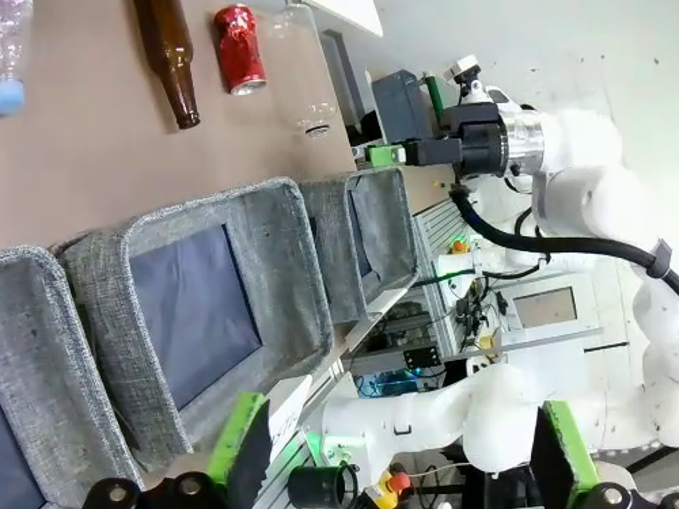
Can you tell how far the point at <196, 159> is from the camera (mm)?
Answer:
About 573 mm.
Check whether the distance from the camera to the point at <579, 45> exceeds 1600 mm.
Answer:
Yes.
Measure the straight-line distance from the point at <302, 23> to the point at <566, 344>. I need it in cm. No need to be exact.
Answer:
About 202 cm.
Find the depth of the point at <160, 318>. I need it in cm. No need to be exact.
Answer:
About 47 cm.
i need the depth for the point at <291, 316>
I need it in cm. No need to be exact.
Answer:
About 61 cm.
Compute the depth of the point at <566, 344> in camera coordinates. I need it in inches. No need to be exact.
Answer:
About 89 in.
